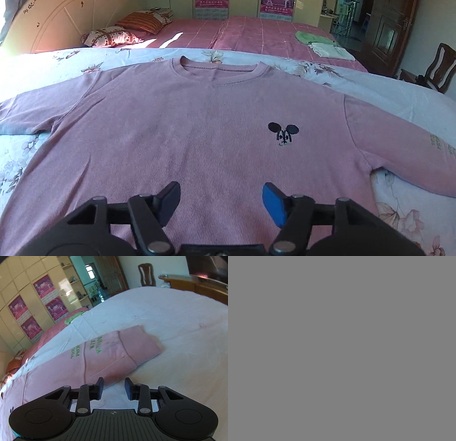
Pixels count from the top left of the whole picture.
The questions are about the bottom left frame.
Need depth of the spot at pixel column 197, row 304 from the camera.
0.226 m
What's the front-to-back distance from the cuff at pixel column 140, row 345 to the spot at pixel column 80, row 288, relative to the camera?
2.044 m
What's the distance to the sleeve at pixel column 100, row 355 from the camera position?
0.218 m
Tell me the distance from the viewpoint to the spot at pixel column 92, row 356.
0.226 m
